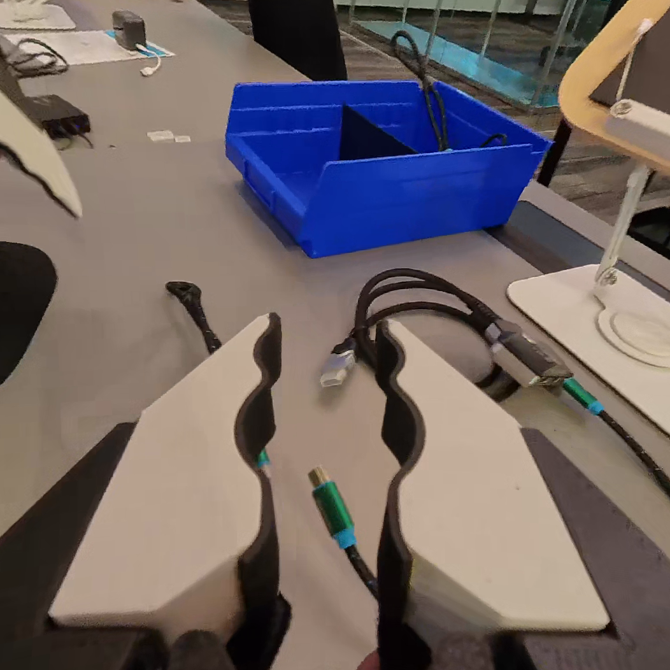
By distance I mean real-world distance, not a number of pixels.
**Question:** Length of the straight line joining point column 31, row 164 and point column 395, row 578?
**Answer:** approx. 36.7 centimetres

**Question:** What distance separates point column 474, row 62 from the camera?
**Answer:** approx. 426.4 centimetres

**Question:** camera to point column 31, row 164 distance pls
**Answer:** approx. 34.0 centimetres

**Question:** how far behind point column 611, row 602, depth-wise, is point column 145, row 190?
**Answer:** approx. 52.0 centimetres

